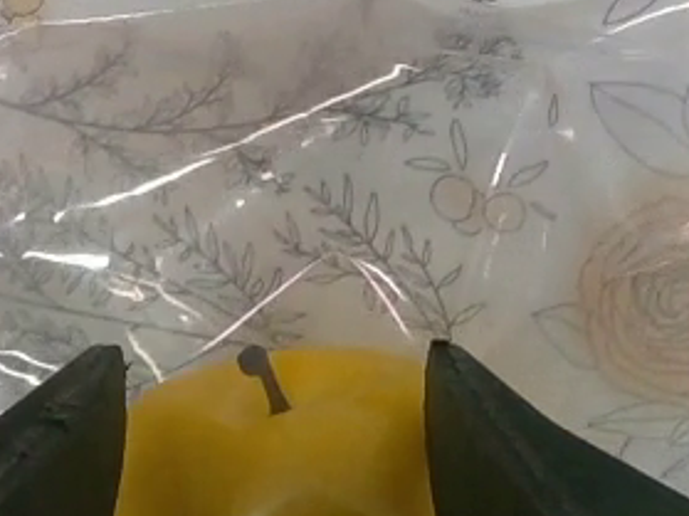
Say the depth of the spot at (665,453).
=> 0.196 m
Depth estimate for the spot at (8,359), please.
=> 0.229 m
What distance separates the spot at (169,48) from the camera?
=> 0.204 m
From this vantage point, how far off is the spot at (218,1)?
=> 0.200 m
